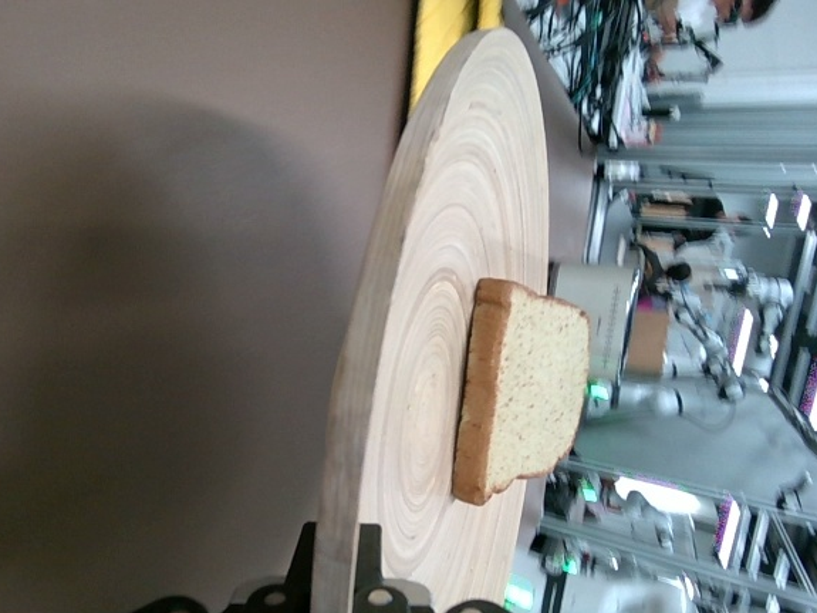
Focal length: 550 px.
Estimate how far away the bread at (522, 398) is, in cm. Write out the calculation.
True size ≈ 9.9 cm
Edge pixels: (511, 483), (536, 294)
Size in pixels = √((536 - 511)² + (483 - 294)²) = 191 px
Depth = focal length · true size / size in pixels = 550 · 9.9 / 191 = 28.5 cm
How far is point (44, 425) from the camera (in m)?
0.214
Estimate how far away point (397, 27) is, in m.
0.417
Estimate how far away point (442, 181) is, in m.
0.194
